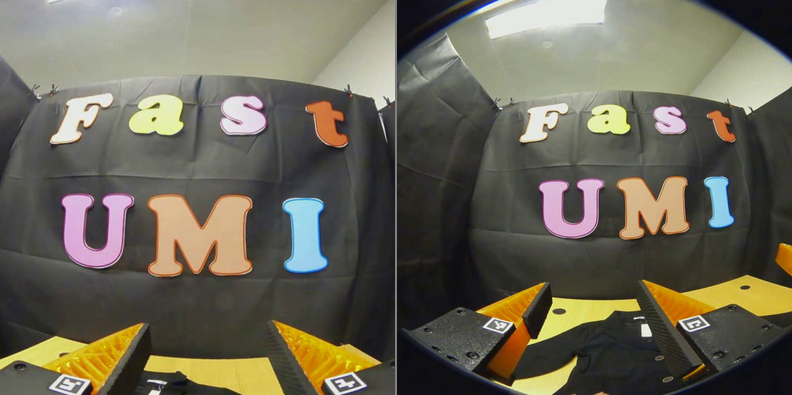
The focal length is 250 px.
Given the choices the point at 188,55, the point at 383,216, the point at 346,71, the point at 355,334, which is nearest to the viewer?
the point at 355,334

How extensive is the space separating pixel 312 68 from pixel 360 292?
2.436 m

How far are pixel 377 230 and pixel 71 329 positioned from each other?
50.77 inches

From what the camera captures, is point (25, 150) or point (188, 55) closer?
point (25, 150)

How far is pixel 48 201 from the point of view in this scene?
2.737 feet

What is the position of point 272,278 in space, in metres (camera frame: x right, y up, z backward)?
(0.257, -0.301, -0.760)

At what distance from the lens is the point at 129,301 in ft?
2.415

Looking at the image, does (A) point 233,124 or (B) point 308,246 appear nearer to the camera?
(B) point 308,246

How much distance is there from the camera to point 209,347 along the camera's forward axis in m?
0.681

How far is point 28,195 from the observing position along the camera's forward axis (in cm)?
82.4

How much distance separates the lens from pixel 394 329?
0.665 meters

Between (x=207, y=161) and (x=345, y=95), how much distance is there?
917 mm

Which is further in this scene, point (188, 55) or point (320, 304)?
point (188, 55)

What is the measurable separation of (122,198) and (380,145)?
1224 millimetres

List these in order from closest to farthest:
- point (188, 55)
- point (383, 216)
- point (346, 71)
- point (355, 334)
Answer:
point (355, 334) → point (383, 216) → point (346, 71) → point (188, 55)

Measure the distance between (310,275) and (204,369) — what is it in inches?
20.23

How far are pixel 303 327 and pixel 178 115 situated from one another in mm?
1057

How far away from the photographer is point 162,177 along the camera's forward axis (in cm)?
88.7

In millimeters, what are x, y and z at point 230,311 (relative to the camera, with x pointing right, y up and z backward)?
(109, -422, -725)

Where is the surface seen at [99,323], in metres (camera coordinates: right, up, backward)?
(-0.355, -0.482, -0.706)

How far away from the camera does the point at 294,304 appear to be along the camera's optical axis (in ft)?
2.376

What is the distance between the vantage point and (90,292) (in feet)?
2.428

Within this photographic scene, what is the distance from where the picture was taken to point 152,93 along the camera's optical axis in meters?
1.040
